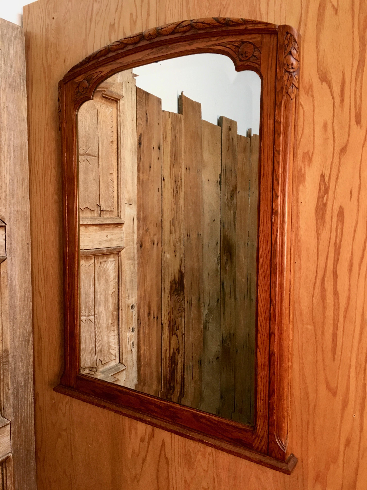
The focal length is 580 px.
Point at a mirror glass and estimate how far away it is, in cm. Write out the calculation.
Position in the image: (171, 233)
Endpoints: (171, 59), (174, 400)
Apparent size = sqrt((174 - 171)**2 + (400 - 59)**2) = 341 px
True size ~ 97.0 cm
Distance = focal length * true size / apparent size = 580 * 97.0 / 341 = 165.0 cm
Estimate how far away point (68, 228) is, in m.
1.838
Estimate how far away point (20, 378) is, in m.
1.950
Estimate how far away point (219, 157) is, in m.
1.547
